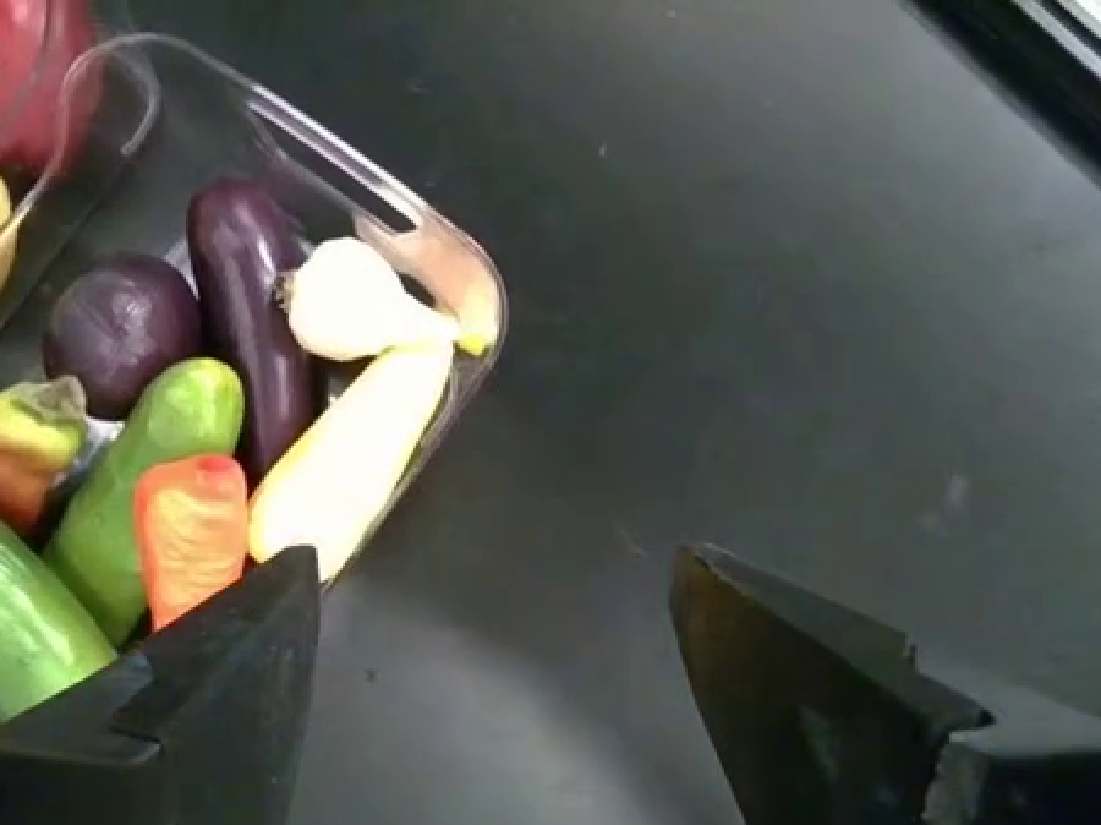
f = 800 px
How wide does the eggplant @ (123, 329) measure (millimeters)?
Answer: Best guess: 56 mm.
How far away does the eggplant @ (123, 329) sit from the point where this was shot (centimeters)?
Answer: Somewhere near 29.4 cm.
